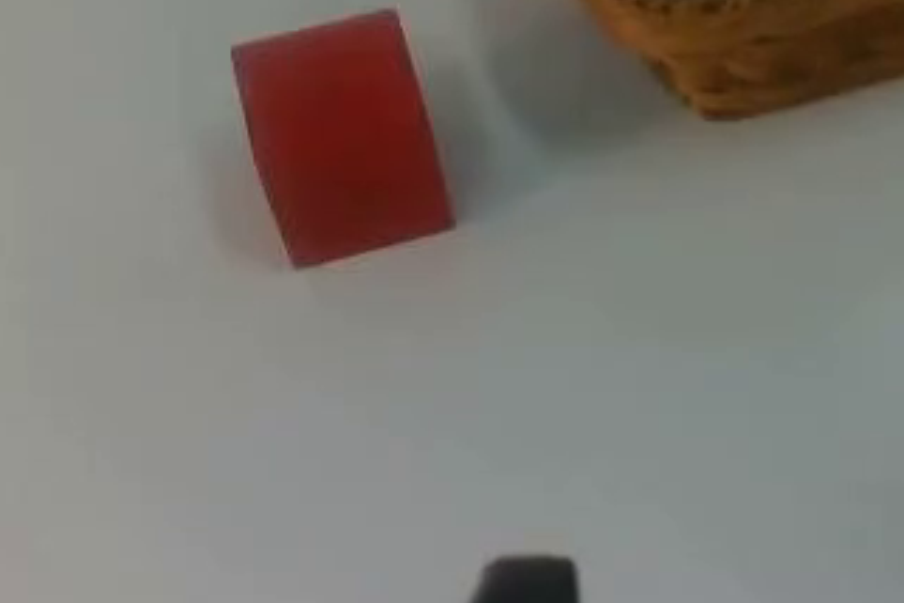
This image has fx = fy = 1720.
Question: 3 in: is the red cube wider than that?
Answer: no

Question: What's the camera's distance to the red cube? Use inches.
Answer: 18.7 in

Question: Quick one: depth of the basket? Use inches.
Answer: 19.0 in

